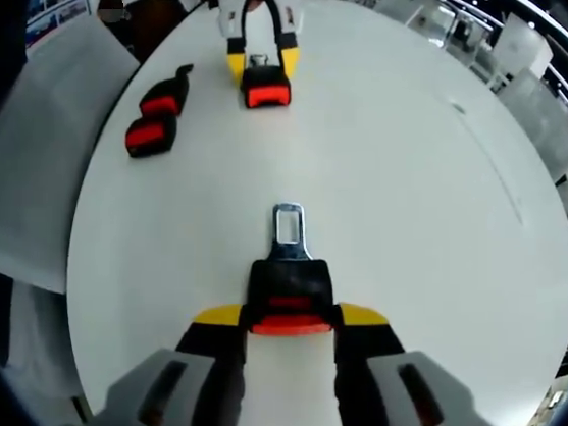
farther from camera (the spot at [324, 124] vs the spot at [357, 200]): The spot at [324, 124].
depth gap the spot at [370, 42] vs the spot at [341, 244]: 0.240 m.
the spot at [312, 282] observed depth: 0.118 m.
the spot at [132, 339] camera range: 0.110 m.
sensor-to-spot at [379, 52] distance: 0.358 m.
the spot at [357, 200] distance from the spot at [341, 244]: 0.042 m.
